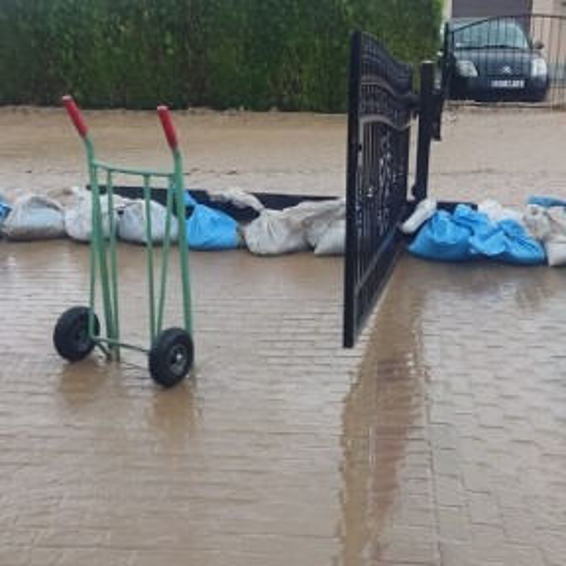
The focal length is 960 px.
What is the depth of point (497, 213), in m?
7.438
